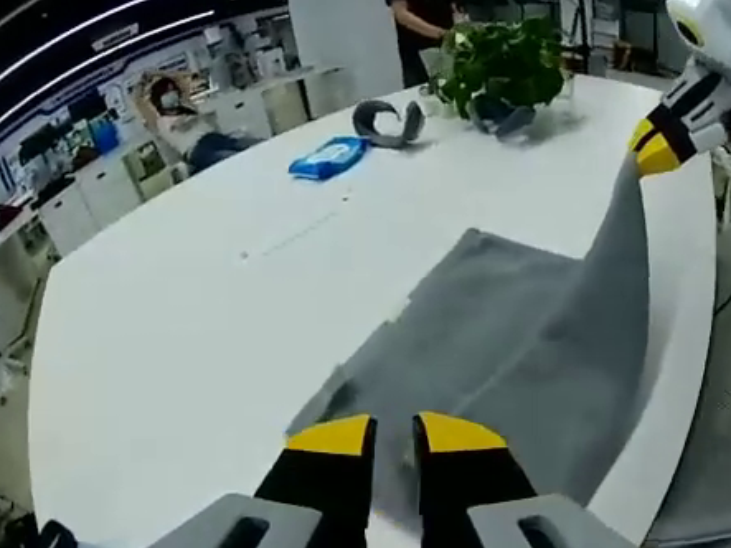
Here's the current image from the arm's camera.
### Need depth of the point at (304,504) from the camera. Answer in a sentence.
The point at (304,504) has a depth from the camera of 66 millimetres.

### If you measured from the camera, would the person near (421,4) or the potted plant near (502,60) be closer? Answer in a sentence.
For the person near (421,4) versus the potted plant near (502,60), closer to the camera is the potted plant.

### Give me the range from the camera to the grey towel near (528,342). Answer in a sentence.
In camera coordinates, the grey towel near (528,342) has a depth of 310 millimetres.

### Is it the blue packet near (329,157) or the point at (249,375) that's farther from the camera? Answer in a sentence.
From the camera's viewpoint, the farther of the blue packet near (329,157) and the point at (249,375) is the blue packet near (329,157).

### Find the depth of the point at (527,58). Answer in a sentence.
The distance between the lens and the point at (527,58) is 638 millimetres.

